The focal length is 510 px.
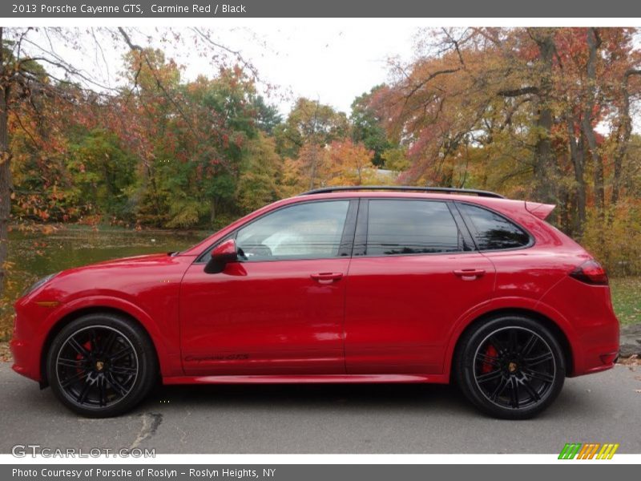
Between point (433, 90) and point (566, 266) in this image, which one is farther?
point (433, 90)

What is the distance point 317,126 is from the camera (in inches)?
2082

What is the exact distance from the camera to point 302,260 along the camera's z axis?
3902 mm

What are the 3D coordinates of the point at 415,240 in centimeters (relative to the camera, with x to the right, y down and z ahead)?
(74, 0, 400)

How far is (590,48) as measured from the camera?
63.5 ft

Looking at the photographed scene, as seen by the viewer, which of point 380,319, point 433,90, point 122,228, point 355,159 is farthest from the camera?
point 122,228

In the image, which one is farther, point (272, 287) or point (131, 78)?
point (131, 78)

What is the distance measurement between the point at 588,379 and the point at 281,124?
58465mm

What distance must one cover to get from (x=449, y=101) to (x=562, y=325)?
662 inches

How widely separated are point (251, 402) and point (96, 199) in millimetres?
50246

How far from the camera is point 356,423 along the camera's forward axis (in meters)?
3.74

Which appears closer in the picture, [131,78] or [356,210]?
[356,210]

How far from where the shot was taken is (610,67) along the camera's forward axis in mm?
19469

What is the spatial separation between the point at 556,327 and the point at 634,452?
932mm

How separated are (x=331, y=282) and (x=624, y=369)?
3428 mm

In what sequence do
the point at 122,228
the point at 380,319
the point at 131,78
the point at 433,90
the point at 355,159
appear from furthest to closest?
the point at 122,228 > the point at 355,159 > the point at 433,90 > the point at 131,78 > the point at 380,319

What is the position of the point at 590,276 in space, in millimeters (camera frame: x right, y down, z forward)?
(2003, 265, 3818)

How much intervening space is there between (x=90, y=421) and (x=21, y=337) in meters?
0.86

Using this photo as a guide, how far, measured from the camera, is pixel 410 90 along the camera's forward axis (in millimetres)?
21547

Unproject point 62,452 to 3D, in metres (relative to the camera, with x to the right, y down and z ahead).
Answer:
(-1.66, 1.37, 3.32)

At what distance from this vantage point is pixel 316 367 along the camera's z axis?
12.6 feet

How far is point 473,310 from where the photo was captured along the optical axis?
3791mm

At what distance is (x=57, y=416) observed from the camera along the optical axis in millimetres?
3873
